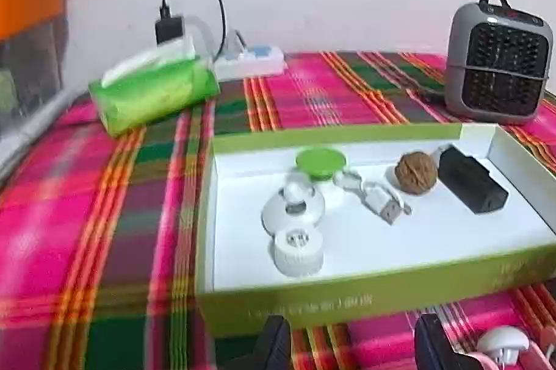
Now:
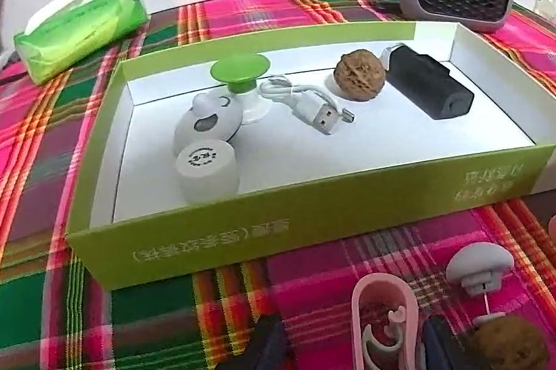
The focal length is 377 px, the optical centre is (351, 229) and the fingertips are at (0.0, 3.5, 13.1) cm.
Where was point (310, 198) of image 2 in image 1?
[386, 280]
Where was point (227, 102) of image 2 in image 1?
[313, 191]
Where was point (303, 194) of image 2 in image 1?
[388, 279]
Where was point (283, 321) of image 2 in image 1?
out of view
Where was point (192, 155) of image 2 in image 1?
[289, 235]
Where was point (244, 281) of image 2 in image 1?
[330, 339]
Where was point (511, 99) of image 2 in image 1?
[538, 196]
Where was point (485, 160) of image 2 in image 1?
[516, 255]
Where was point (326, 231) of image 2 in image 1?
[394, 305]
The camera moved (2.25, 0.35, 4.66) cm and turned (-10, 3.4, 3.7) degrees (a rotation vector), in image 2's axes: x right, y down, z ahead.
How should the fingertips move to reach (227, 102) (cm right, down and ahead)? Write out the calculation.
In image 1: (313, 191)
Lens distortion: too large to triangulate
Estimated depth ≈ 17.4 cm
Right of the camera ≈ -6.2 cm
Down from the camera ≈ -6.4 cm
From the fingertips = (right, down, depth) - fingertips = (-6.2, -6.4, 17.4) - (0.0, 3.5, 13.1) = (-6.2, -9.9, 4.3) cm
Between the fingers? no
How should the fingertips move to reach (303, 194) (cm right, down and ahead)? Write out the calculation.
In image 1: (388, 279)
Lens distortion: small
Corrected for the turn = (388, 279) rotated by (10, -3.4, -3.7) degrees = (366, 211)
Disparity in x = 366 - 303 = 63 px
Pixels from centre = 366 - 351 = 15 px
Depth = (focal length * move right - pixels from centre * move ahead) / disparity = (377 * 2.25 - 15 * 4.66) / 63 = (848.25 - 69.9) / 63 = 778.35 / 63 = 12.4 cm
Right of the camera = (x - centre x) * depth / focal length = (303 - 351) * 12.4 / 377 = -1.6 cm
Down from the camera = (y - centre y) * depth / focal length = (194 - 229) * 12.4 / 377 = -1.2 cm
From the fingertips = (right, down, depth) - fingertips = (-1.6, -1.2, 12.4) - (0.0, 3.5, 13.1) = (-1.6, -4.7, -0.7) cm
Between the fingers? no
